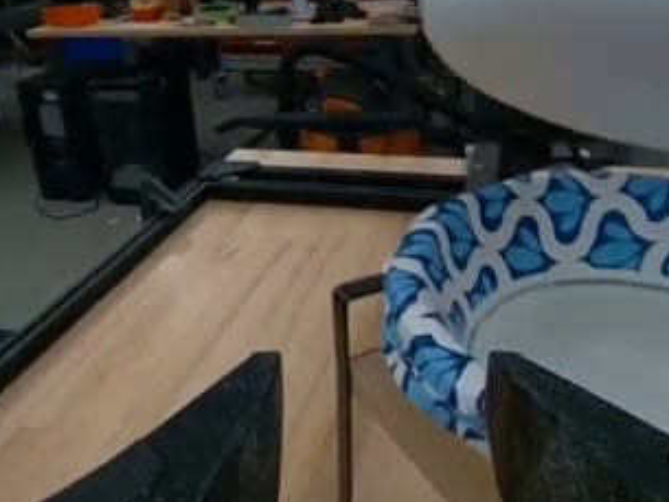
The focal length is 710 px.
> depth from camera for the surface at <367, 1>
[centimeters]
347.5 cm
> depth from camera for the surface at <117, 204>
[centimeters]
318.6 cm
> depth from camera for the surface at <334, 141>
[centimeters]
258.4 cm
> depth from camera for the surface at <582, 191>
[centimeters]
29.0 cm
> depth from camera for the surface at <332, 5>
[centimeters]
305.8 cm
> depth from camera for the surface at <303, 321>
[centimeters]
59.8 cm
